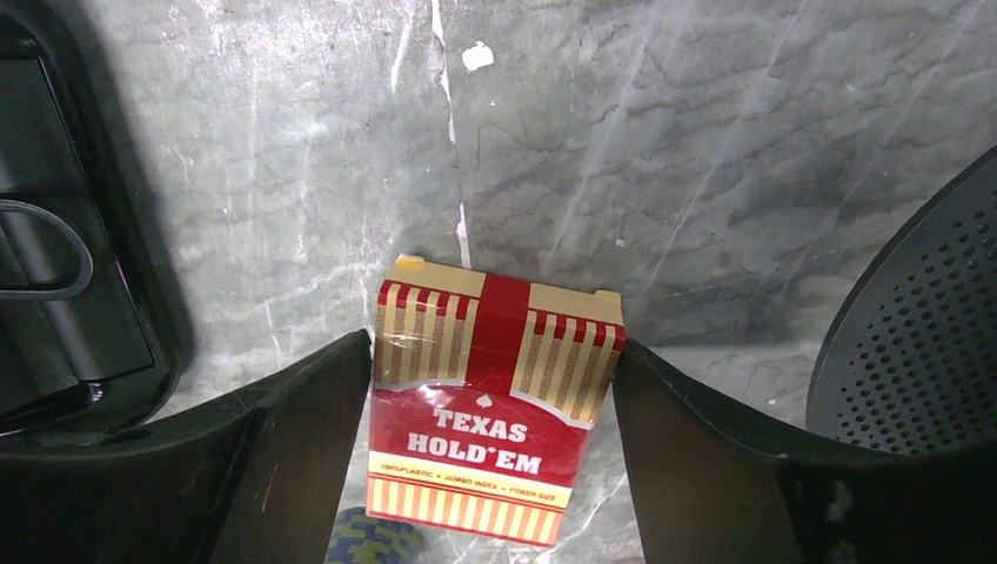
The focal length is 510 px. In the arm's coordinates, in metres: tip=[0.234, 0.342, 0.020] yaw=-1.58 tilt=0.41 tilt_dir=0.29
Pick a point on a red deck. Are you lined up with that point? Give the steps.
Red deck: pixel (488, 401)
Going straight down, the gripper lands at: (488, 343)
Gap right in the picture: about 0.002 m
Gap up in the picture: about -0.011 m
Picture right, in the arm's axes = (cos(yaw), sin(yaw)) = (cos(-1.58), sin(-1.58)) = (-0.009, -1.000)
Picture up, in the arm's axes = (-sin(yaw), cos(yaw)) = (1.000, -0.009)
Move = gap right * picture right + gap up * picture up = 0.002 * (-0.009, -1.000) + (-0.011) * (1.000, -0.009) = (-0.011, -0.002) m
Target = tip + move = (0.234, 0.342) + (-0.011, -0.002) = (0.223, 0.340) m
Distance to move = sqrt((-0.011)^2 + (-0.002)^2) = 0.011 m
Lined up (within 0.02 m)? 0.011 < 0.02, so yes
